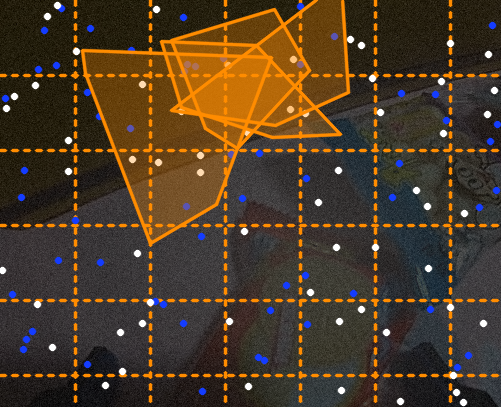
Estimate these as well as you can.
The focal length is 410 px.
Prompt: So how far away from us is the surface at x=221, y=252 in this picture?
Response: 0.138 m

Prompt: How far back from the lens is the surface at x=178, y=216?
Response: 0.145 m

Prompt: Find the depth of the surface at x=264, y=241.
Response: 0.120 m

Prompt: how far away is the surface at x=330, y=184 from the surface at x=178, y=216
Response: 0.056 m

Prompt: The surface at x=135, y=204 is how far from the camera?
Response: 0.149 m

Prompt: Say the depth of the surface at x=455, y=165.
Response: 0.124 m

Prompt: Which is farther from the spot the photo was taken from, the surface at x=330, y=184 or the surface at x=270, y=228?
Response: the surface at x=330, y=184

